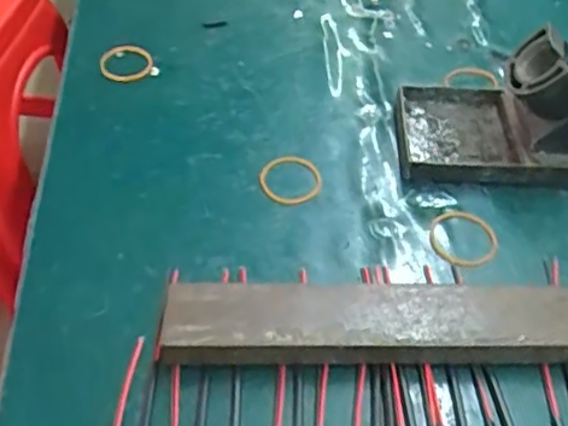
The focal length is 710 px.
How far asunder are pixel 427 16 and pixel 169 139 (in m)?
0.221

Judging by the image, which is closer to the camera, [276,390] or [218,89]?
[276,390]

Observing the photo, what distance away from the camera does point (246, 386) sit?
0.317m

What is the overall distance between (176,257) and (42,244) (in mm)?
67

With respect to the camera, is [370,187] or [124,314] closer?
[124,314]

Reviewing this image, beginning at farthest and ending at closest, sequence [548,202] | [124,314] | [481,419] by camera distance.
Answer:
[548,202], [124,314], [481,419]

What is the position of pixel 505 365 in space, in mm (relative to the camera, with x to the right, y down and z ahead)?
(100, 69, 317)

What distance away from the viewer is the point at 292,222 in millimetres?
375

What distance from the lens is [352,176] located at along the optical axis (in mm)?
398

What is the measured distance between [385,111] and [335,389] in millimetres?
187

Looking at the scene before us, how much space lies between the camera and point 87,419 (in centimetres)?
30.6

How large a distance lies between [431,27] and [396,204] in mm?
183

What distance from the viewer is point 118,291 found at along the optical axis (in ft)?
1.134

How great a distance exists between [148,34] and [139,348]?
22.7cm

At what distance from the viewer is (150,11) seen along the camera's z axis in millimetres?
494

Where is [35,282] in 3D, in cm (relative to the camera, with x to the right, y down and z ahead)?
(-11.7, 3.3, 34.4)

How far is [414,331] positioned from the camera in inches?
12.34

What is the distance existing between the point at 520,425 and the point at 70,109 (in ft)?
1.025

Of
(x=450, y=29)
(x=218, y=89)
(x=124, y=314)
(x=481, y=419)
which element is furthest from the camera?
(x=450, y=29)

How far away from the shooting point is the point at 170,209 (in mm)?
378

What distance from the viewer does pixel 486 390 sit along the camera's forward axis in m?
0.313

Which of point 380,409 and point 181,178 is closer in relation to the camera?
point 380,409

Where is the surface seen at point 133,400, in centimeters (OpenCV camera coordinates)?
(-6.4, 8.0, 31.1)
